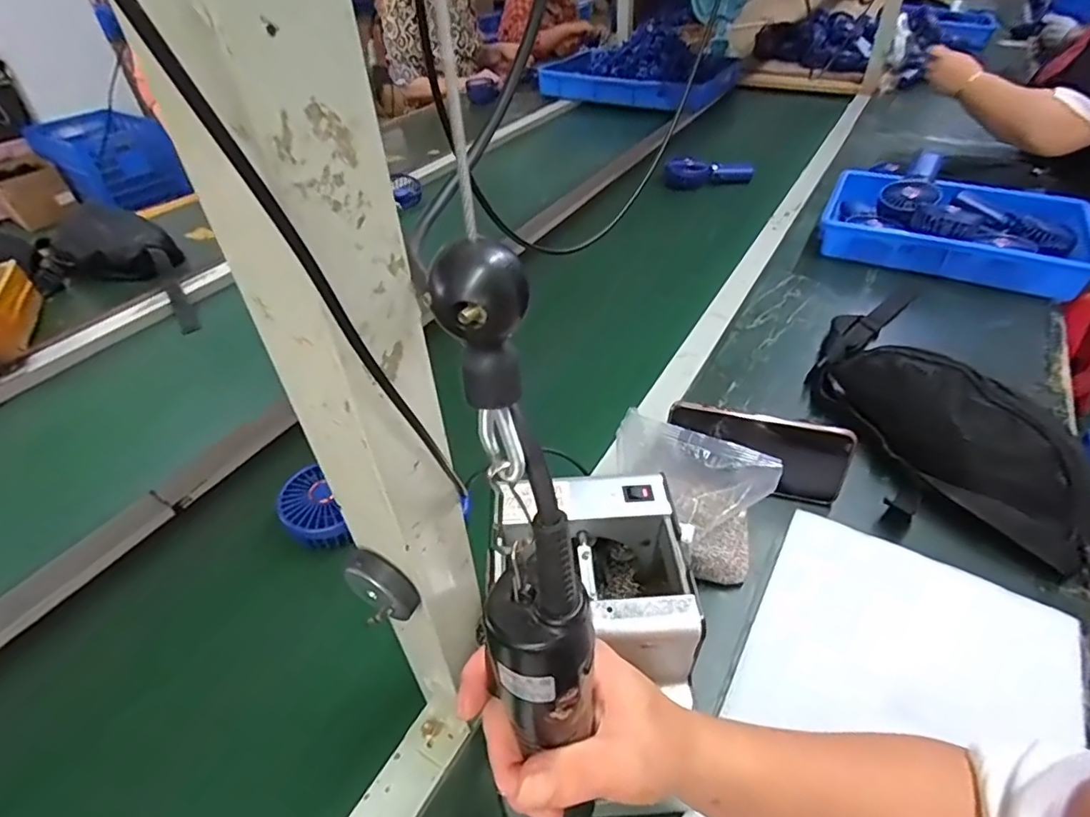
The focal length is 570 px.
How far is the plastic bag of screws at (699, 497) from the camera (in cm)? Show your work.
Edges: (616, 432), (775, 488)
Actual size: about 15.1 cm
Size in the image = sqrt((775 - 616)^2 + (488 - 432)^2) = 169 px
Depth = focal length * actual size / size in the image = 570 * 15.1 / 169 = 50.9 cm
